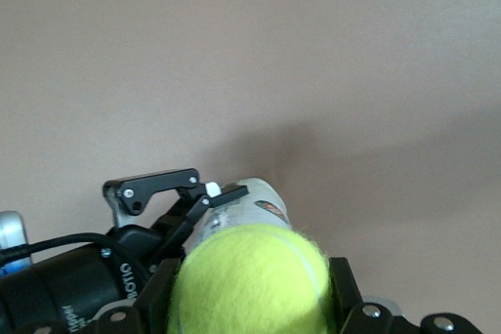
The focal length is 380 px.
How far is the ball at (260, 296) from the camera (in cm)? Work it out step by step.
Physical span ≈ 5.4 cm
Opposite edges: (172, 296), (330, 296)
Apparent span = 330 − 172 = 158 px
Depth = focal length × physical span / apparent span = 380 × 5.4 / 158 = 13.0 cm
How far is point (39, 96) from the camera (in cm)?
46.0
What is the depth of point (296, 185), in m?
0.396
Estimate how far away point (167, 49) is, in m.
0.411
